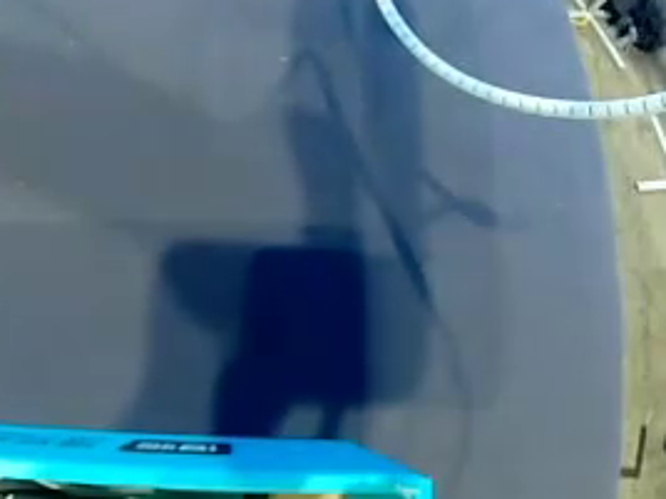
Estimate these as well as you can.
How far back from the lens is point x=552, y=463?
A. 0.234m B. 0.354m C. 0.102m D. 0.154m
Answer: B.
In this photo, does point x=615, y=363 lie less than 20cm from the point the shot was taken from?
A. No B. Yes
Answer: A.
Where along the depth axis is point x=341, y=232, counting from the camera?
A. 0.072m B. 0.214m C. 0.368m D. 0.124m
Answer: C.
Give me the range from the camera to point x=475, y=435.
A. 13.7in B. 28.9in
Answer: A.
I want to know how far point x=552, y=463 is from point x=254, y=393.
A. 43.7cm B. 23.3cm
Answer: B.
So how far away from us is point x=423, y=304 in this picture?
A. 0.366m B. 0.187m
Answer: A.
